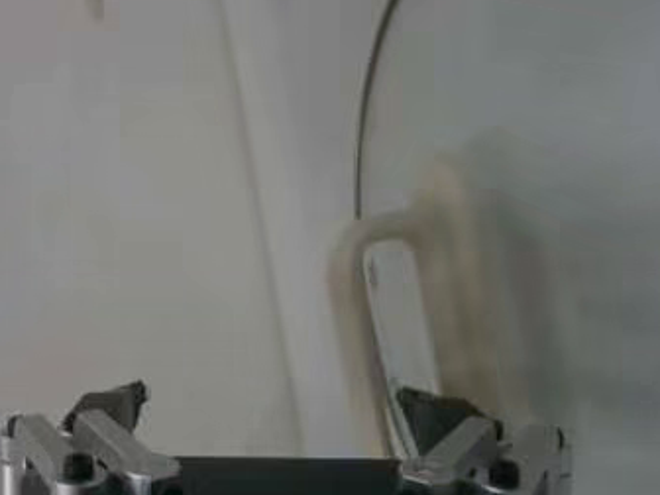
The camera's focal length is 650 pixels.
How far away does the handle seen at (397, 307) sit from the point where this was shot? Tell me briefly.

The depth of the handle seen at (397, 307) is 359 millimeters.

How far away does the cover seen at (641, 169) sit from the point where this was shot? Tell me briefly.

The depth of the cover seen at (641, 169) is 195 millimeters.

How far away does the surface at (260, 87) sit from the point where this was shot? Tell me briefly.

The depth of the surface at (260, 87) is 524 millimeters.

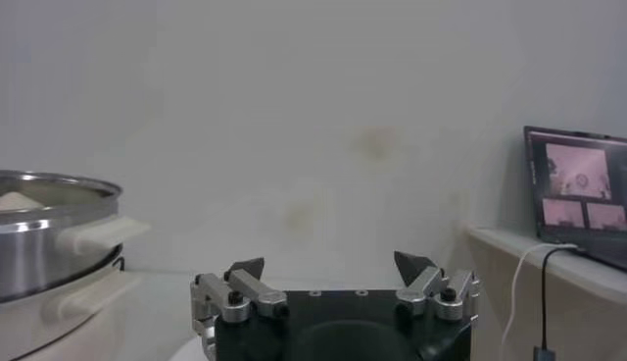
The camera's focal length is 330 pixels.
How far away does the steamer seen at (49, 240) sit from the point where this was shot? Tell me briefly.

The depth of the steamer seen at (49, 240) is 278 millimeters.

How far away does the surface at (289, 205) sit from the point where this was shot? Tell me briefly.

The depth of the surface at (289, 205) is 699 millimeters.

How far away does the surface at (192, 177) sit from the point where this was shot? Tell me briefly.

The depth of the surface at (192, 177) is 671 millimeters.

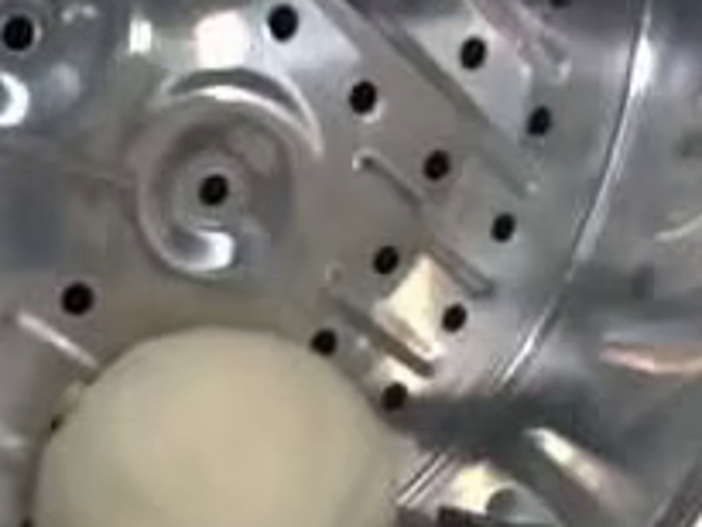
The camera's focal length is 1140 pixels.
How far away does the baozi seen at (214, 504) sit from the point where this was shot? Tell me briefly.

The depth of the baozi seen at (214, 504) is 225 millimeters.

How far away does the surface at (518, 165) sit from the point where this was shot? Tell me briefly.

The depth of the surface at (518, 165) is 262 millimeters.

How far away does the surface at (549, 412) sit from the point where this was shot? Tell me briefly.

The depth of the surface at (549, 412) is 278 millimeters.

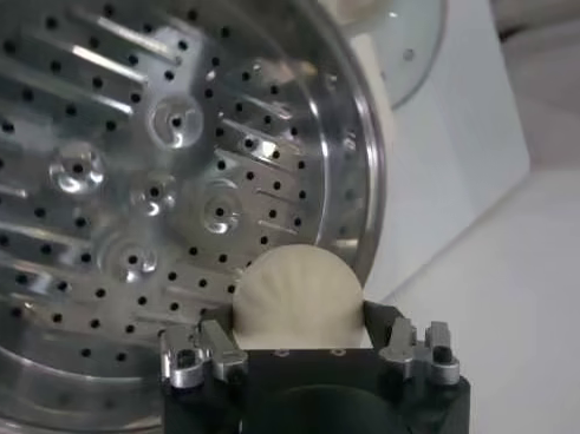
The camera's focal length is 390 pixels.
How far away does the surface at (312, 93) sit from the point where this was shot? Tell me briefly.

The depth of the surface at (312, 93) is 301 millimeters.

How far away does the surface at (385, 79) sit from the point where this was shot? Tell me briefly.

The depth of the surface at (385, 79) is 502 millimeters.

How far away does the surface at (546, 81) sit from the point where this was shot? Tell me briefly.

The depth of the surface at (546, 81) is 959 millimeters.

